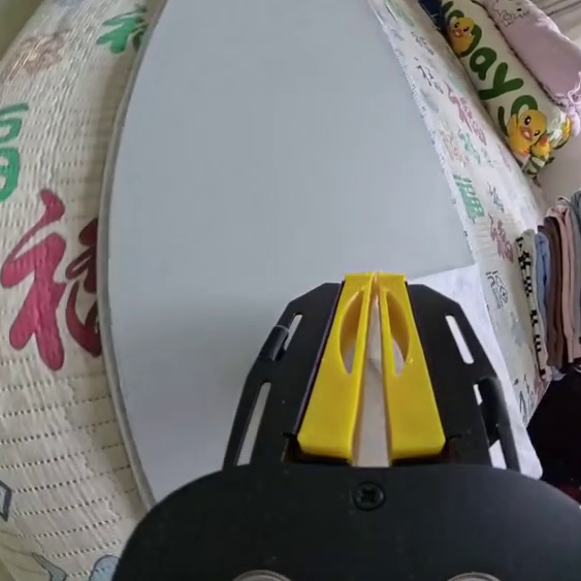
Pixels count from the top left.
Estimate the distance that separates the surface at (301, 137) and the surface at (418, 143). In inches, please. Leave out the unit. 9.6
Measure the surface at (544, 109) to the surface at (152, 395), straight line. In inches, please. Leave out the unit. 55.0
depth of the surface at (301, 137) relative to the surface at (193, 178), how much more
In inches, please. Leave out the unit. 2.4
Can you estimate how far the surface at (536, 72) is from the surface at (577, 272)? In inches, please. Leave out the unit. 36.5
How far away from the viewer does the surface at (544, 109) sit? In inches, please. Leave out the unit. 27.0
